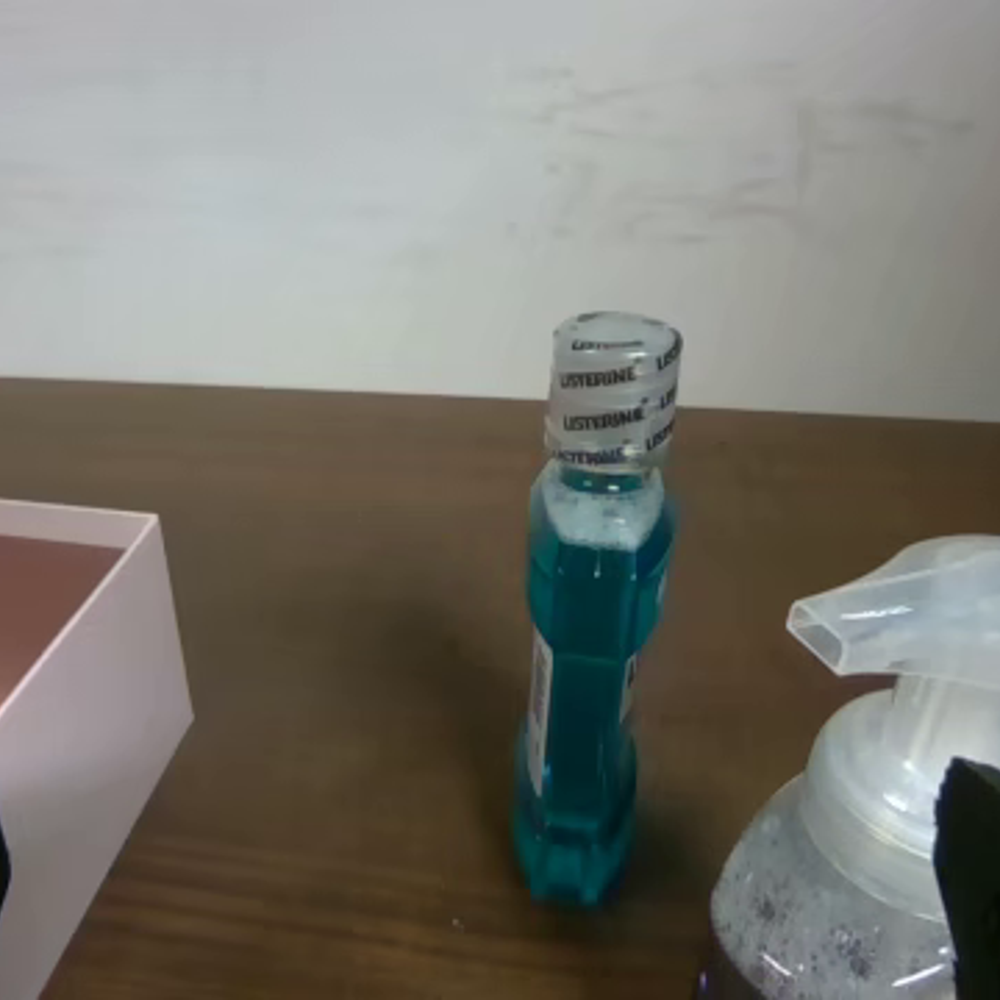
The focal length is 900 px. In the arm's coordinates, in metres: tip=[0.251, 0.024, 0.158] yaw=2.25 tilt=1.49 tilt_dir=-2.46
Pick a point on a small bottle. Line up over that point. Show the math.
Small bottle: pixel (981, 615)
Where the gripper would land: below the image
Offset right in the image ≈ 0.085 m
Offset up in the image ≈ 0.046 m
Image right, in the arm's axes = (cos(yaw), sin(yaw)) = (cos(2.25), sin(2.25)) = (-0.628, 0.778)
Image up, in the arm's axes = (-sin(yaw), cos(yaw)) = (-0.778, -0.628)
Move = offset right × image right + offset up × image up = 0.085 × (-0.628, 0.778) + 0.046 × (-0.778, -0.628) = (-0.089, 0.037) m
New position = tip + move = (0.251, 0.024) + (-0.089, 0.037) = (0.162, 0.061) m
Distance to move = √((-0.089)² + 0.037²) = 0.096 m
Already lined up (within 0.02 m)? 0.096 ≥ 0.02, so no
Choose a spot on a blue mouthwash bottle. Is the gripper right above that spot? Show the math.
Blue mouthwash bottle: pixel (598, 504)
Where the gripper would land: below the image
Offset right in the image ≈ 0.038 m
Offset up in the image ≈ 0.122 m
Image right, in the arm's axes = (cos(yaw), sin(yaw)) = (cos(2.25), sin(2.25)) = (-0.628, 0.778)
Image up, in the arm's axes = (-sin(yaw), cos(yaw)) = (-0.778, -0.628)
Move = offset right × image right + offset up × image up = 0.038 × (-0.628, 0.778) + 0.122 × (-0.778, -0.628) = (-0.119, -0.047) m
New position = tip + move = (0.251, 0.024) + (-0.119, -0.047) = (0.132, -0.023) m
Distance to move = √((-0.119)² + (-0.047)²) = 0.128 m
Lined up (within 0.02 m)? 0.128 ≥ 0.02, so no
